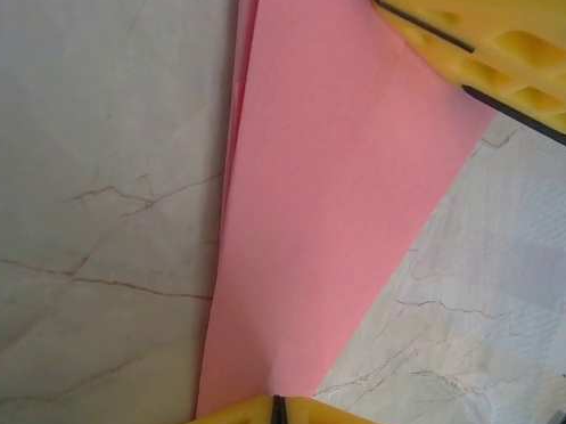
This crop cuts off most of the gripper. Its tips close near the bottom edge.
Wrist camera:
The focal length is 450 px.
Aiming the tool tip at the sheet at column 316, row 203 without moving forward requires 0.01 metres to the right and 0.04 metres up.
